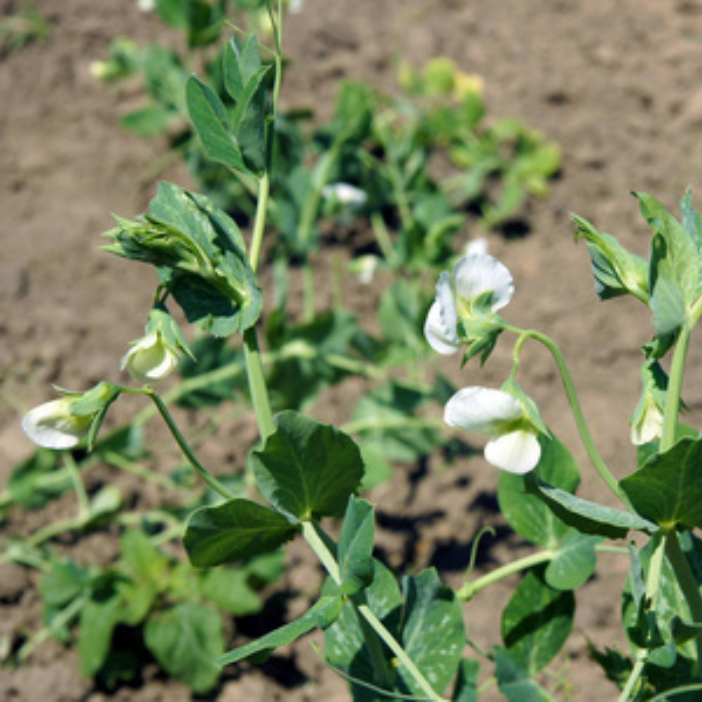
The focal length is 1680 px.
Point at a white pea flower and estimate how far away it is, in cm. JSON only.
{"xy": [466, 303], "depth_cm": 46.4}
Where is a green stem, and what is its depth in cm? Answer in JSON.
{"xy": [579, 413], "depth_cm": 47.0}
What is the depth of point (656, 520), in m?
0.475
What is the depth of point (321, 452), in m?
0.489
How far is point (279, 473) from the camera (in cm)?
48.9
